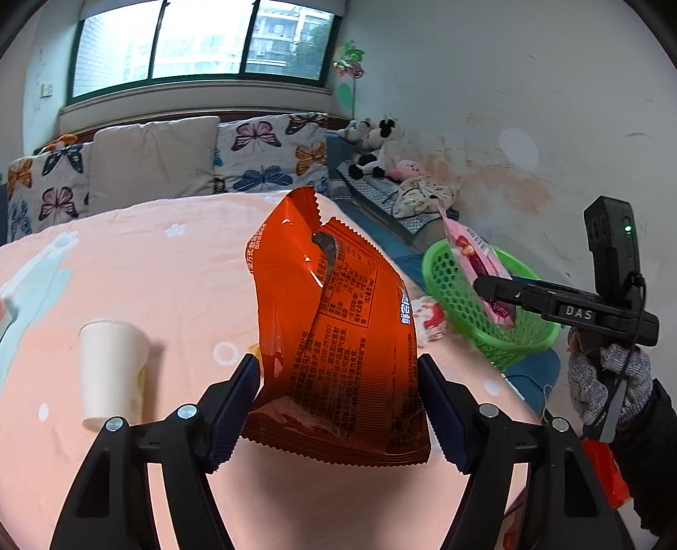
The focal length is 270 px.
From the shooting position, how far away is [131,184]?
2.639 feet

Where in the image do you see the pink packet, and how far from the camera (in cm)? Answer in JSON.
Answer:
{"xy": [477, 258], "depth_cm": 20.6}

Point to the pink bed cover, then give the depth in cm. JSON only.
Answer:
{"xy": [161, 271], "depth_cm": 31.2}

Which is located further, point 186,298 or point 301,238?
point 186,298

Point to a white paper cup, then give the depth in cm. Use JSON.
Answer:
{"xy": [110, 372], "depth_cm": 13.8}

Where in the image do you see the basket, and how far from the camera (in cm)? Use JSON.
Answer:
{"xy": [460, 289], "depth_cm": 53.8}

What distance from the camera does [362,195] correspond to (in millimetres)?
1345

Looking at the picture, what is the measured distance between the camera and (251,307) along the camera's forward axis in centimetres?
29.9

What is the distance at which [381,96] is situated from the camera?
1363mm

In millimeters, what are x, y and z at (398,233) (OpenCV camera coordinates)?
(269, -185, 1181)

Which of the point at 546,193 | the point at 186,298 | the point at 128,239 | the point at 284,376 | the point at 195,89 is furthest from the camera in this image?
the point at 195,89

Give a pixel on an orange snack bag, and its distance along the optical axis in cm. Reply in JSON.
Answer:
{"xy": [336, 337], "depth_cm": 10.2}

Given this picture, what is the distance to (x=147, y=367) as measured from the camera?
201 millimetres

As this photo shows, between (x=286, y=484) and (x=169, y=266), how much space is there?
309mm

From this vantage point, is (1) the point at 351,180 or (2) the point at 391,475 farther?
(1) the point at 351,180

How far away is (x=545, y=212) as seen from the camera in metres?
0.783

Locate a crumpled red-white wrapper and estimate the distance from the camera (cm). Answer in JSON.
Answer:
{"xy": [431, 317], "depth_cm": 28.5}

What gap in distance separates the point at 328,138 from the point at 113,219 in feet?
3.863

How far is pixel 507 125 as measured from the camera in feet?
2.694

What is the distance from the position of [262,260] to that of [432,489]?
0.225 m

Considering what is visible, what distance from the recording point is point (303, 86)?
1.684m

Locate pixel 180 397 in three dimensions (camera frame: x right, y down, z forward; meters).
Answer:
(-0.139, 0.106, 0.190)

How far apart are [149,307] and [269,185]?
0.974 m
